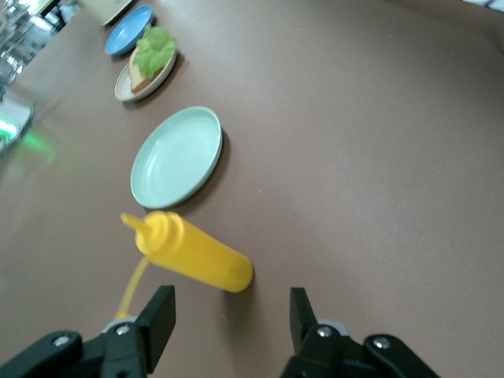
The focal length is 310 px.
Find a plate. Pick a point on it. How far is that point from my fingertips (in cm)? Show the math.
Where the fingertips would meet: at (233, 301), depth ≈ 16.4 cm
Plate: at (177, 157), depth ≈ 54.3 cm
Ahead = object depth − fingertip depth = 54.3 − 16.4 = 37.9 cm
Right of the fingertips ≈ -12.5 cm
Down from the fingertips ≈ -11.7 cm
Distance = √(ahead² + right² + down²) = √(37.9² + (-12.5)² + (-11.7)²) = 41.6 cm
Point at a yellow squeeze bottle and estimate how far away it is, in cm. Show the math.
Position in the image: (176, 246)
Edge pixels: (172, 270), (198, 229)
Apparent span = √((198 − 172)² + (270 − 229)²) = 49 px
Actual span ≈ 4.5 cm
Depth = focal length × actual span ÷ apparent span = 310 × 4.5 ÷ 49 = 28.5 cm
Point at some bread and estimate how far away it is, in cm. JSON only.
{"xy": [140, 80], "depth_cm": 73.5}
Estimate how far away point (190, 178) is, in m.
0.496
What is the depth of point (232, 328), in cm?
35.0
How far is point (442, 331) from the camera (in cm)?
25.4
